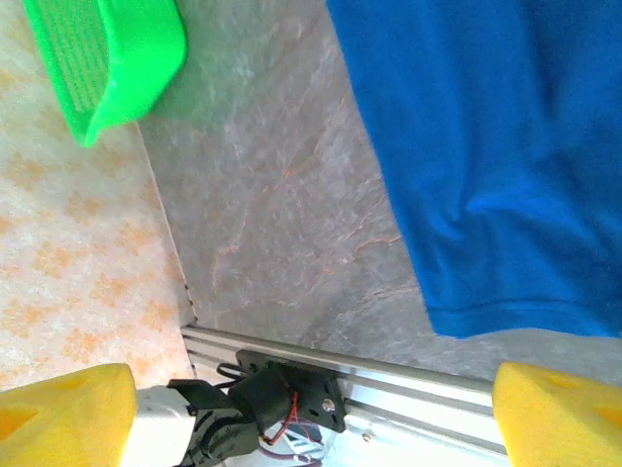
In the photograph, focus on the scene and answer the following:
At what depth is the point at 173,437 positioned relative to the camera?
0.36 metres

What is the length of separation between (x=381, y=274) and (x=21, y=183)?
0.58 m

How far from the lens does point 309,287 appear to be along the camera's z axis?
406 mm

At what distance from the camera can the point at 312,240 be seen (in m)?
0.38

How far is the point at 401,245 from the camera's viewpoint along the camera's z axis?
0.30m

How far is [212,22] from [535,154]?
0.34 meters

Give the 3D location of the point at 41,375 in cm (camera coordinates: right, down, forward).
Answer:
(-40.5, 21.4, 59.0)

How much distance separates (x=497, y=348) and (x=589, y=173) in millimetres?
130

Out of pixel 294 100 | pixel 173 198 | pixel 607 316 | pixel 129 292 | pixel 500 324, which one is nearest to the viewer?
pixel 607 316

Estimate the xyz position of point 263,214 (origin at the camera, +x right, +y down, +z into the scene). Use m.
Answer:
(-0.052, -0.020, 0.432)

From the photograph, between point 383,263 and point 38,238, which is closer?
point 383,263

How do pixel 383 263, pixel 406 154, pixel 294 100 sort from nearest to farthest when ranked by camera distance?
pixel 406 154
pixel 383 263
pixel 294 100

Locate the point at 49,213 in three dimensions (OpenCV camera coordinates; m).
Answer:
(-0.410, -0.031, 0.615)

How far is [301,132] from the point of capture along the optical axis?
1.157 ft

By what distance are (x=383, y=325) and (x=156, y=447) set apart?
0.23 meters

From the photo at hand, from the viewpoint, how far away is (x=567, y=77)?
191 mm

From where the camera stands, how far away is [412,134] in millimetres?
263

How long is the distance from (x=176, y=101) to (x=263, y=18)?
8.16 inches

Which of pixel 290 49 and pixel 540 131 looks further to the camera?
pixel 290 49

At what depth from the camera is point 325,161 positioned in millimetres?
340

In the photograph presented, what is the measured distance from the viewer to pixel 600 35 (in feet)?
0.58

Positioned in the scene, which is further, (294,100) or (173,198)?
(173,198)

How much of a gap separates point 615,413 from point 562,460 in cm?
1.3
